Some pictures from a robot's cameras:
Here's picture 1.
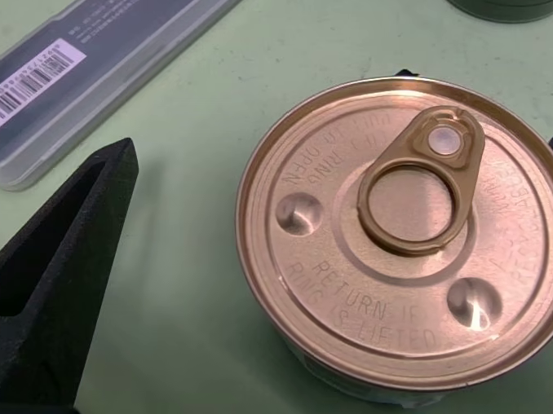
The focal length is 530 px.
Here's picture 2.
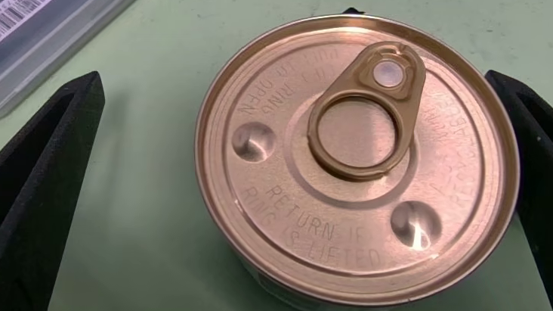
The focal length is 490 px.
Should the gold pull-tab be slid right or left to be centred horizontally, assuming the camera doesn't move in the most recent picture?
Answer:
Left
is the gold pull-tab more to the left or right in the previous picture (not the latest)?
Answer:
Right
